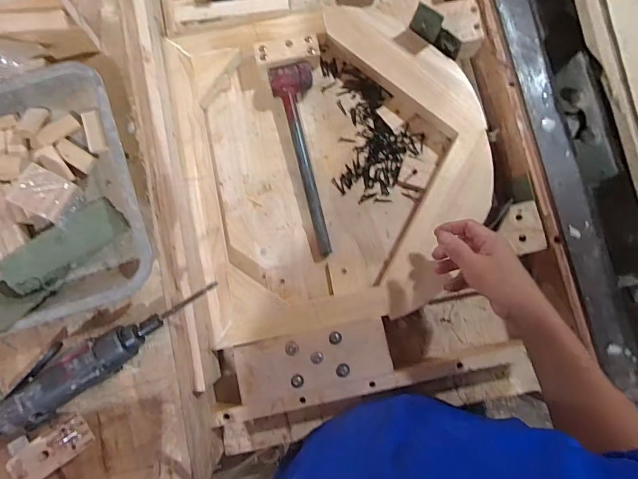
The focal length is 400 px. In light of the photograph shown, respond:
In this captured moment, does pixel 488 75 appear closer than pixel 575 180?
No

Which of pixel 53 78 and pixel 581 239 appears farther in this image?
pixel 581 239

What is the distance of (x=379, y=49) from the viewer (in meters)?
0.671

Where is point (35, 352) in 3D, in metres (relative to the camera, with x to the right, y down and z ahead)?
(-0.356, 0.142, 0.491)

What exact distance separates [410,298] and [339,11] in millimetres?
491

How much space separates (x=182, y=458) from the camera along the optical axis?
1.554ft

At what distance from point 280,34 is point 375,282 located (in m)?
0.443

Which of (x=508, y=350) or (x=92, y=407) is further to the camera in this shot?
(x=508, y=350)

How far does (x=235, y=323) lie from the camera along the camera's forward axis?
0.604 meters

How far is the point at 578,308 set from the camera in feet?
1.882

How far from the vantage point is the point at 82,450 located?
0.469 metres

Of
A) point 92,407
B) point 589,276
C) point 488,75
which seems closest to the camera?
point 92,407

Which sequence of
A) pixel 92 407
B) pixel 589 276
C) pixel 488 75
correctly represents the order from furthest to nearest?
pixel 488 75 → pixel 589 276 → pixel 92 407

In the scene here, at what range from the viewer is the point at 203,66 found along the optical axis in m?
0.654

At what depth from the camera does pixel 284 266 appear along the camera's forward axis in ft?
2.149

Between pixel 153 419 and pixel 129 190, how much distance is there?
10.97 inches

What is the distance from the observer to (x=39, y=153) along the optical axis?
0.492m

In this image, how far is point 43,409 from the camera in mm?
446

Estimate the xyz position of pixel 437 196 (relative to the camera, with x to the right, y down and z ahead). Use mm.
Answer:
(188, -69, 637)

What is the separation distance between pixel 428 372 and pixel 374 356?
0.086m

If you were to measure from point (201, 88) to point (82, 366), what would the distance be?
17.66 inches

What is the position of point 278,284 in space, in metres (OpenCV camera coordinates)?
(-0.067, 0.074, 0.647)

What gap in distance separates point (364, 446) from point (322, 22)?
0.635m
